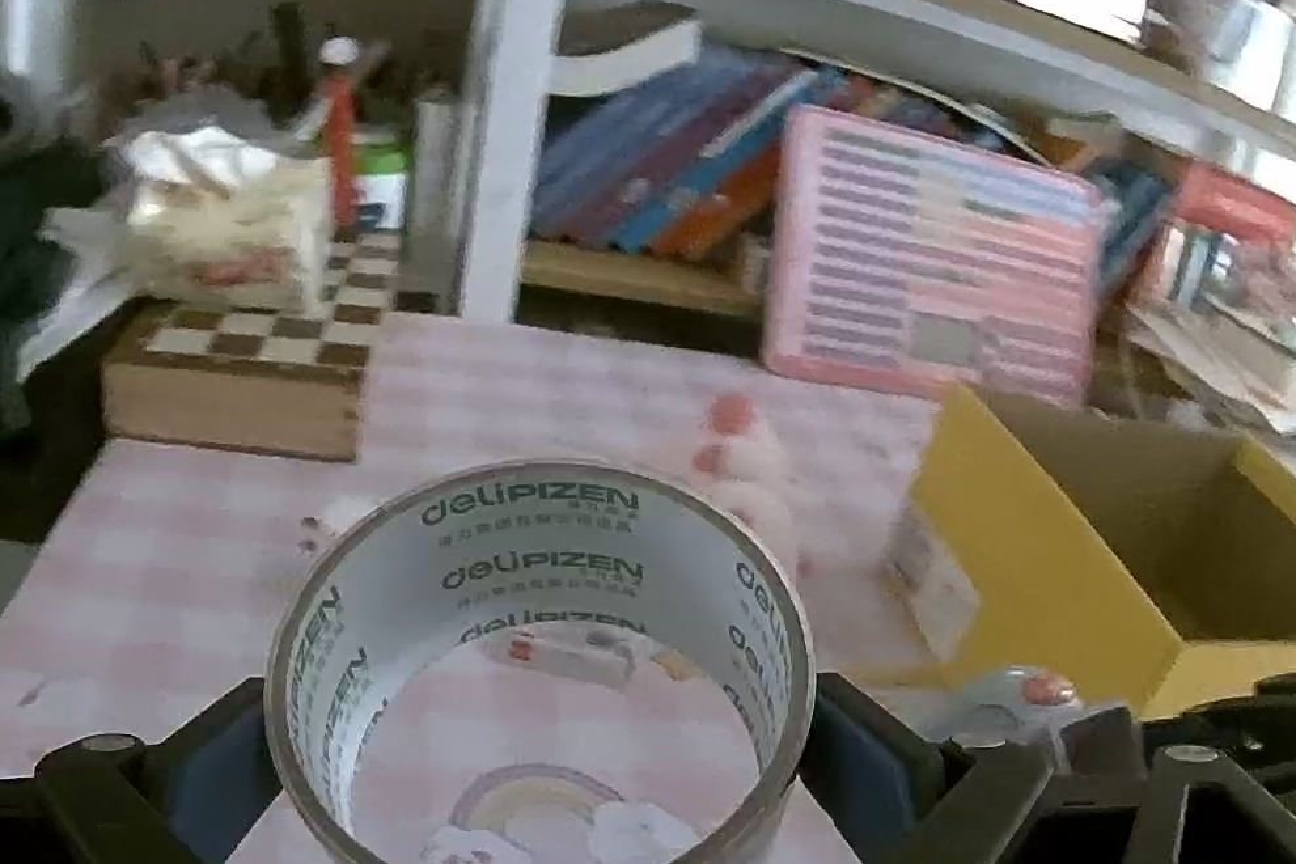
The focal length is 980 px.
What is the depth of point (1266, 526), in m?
0.477
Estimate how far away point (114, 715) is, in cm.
34.2
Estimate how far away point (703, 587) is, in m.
0.154
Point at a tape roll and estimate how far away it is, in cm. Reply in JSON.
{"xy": [496, 547], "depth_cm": 16.6}
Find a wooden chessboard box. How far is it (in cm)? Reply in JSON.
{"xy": [191, 376], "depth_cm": 50.0}
